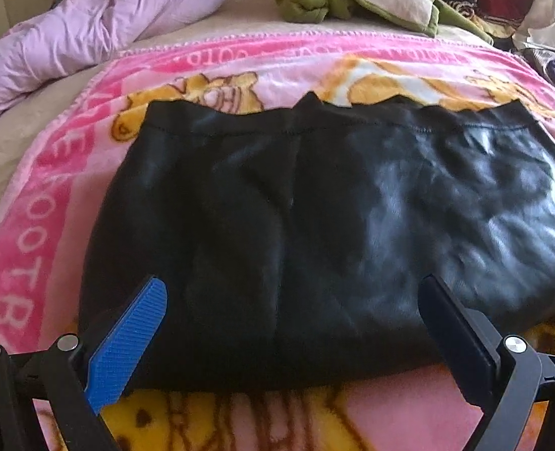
### Which object lies further away from the lens, point (381, 308) or point (322, 236)?
point (322, 236)

### Locate a pink cartoon blanket and estimate the distance from the camera (centimeters).
(271, 442), 14.1 centimetres

### Where in the image can you see a black leather-like garment?
(331, 220)

